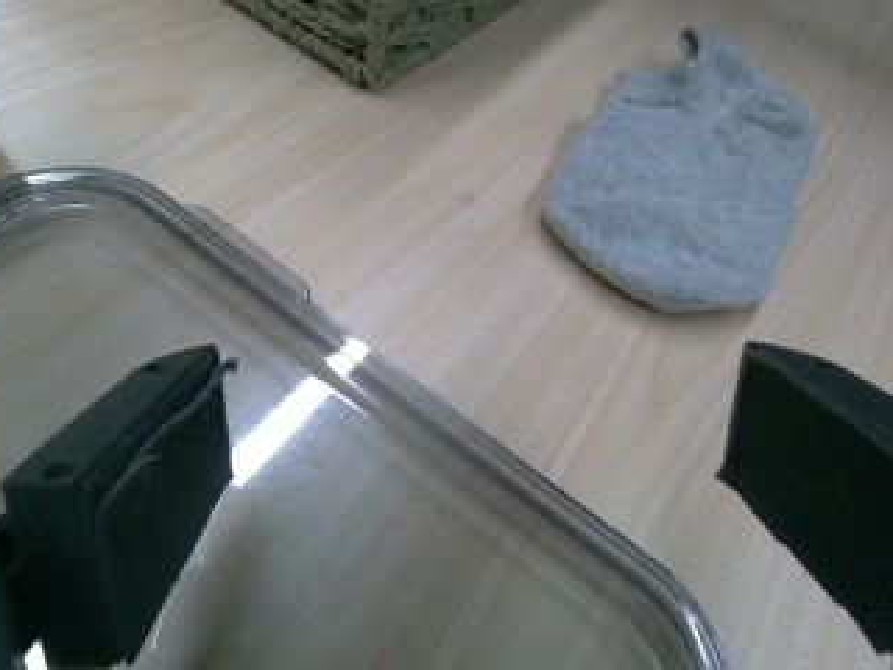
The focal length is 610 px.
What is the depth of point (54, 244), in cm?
14.7
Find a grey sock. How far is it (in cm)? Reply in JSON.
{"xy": [671, 210], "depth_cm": 19.9}
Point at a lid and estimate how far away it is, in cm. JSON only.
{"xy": [394, 551], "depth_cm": 12.5}
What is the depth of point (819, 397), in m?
0.074
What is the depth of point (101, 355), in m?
0.135
